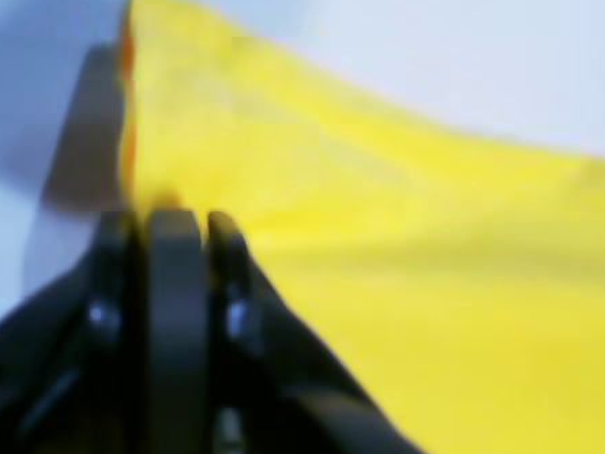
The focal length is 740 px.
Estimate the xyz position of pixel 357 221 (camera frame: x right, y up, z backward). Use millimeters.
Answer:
(11, 1, -162)

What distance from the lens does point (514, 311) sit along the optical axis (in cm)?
16.9

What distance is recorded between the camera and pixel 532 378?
169 millimetres

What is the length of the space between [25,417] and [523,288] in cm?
12.4

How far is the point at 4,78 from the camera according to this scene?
0.564ft

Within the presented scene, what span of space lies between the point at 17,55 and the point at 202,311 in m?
0.11

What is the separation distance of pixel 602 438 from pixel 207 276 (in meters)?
0.11

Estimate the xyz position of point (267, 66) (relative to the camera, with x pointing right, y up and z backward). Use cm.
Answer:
(-0.9, 3.8, -17.9)

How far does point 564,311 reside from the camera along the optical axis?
0.18m

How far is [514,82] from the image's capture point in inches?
7.64

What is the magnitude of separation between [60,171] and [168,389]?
0.09m

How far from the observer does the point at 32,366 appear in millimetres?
80

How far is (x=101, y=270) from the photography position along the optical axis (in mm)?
98

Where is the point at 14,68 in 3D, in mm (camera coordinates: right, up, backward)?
(-70, 39, -173)

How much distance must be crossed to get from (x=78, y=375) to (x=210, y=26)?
0.12 m

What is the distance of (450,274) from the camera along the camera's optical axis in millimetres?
165

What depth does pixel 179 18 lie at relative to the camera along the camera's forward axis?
180mm

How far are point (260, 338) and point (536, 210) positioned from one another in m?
0.11
